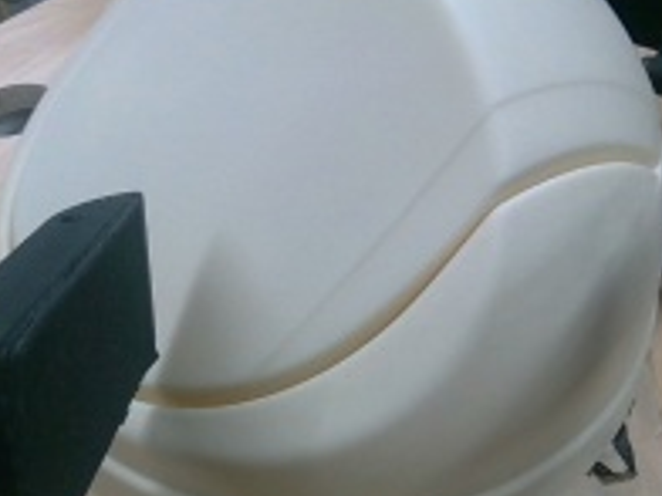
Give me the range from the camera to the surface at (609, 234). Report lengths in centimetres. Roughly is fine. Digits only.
11
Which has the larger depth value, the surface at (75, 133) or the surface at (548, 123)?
surface at (75, 133)
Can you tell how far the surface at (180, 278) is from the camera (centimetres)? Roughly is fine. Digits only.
11
